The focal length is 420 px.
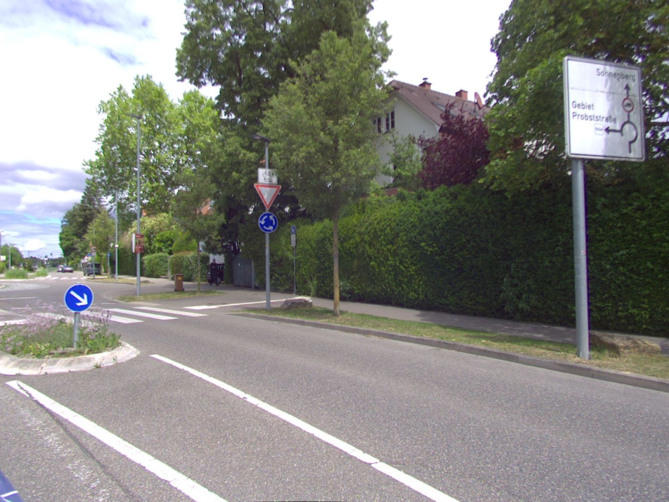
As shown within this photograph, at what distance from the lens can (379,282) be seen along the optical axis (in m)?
14.9

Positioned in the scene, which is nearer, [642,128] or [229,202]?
[642,128]

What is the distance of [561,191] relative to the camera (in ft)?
34.4

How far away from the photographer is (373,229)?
1519 cm

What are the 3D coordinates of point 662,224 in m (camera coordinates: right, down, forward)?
(6.50, -0.51, 8.78)

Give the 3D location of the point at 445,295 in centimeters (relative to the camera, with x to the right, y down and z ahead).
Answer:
(331, 129, 1271)

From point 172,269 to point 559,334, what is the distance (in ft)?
103

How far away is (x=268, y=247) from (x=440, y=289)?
35.7 feet

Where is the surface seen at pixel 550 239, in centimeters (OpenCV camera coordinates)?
(514, -27, 1038)

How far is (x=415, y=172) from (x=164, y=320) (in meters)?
10.7

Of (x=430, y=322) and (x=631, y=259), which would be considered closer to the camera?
(x=631, y=259)

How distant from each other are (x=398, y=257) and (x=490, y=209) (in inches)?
141

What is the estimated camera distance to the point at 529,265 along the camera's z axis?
10.6 metres

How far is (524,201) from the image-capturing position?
11.0m

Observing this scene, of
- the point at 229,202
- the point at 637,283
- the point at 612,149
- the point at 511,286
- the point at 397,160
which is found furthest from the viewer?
the point at 229,202

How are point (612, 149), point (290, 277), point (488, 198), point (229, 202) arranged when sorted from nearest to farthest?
point (612, 149) < point (488, 198) < point (290, 277) < point (229, 202)

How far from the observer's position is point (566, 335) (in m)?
8.94

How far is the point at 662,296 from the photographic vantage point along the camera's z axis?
28.8 ft

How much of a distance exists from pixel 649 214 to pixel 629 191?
3.25 ft

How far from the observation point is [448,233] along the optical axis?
41.4 ft

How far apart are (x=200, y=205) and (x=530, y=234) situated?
45.4 feet

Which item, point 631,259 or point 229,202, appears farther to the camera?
point 229,202

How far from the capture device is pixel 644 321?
29.6ft
